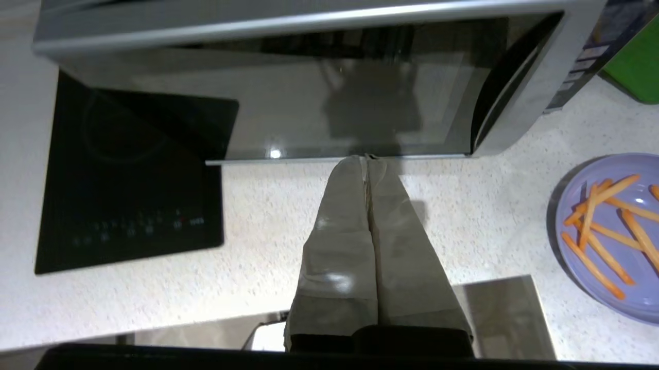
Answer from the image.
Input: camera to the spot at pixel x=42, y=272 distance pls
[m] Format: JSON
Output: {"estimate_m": 0.518}
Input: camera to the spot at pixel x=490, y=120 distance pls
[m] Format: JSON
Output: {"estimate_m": 0.306}
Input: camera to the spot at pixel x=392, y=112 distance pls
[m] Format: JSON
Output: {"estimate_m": 0.312}
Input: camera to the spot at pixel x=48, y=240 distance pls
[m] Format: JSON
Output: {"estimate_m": 0.532}
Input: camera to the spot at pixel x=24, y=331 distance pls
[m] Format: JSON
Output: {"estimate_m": 0.498}
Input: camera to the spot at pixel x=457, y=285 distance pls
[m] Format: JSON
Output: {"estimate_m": 0.401}
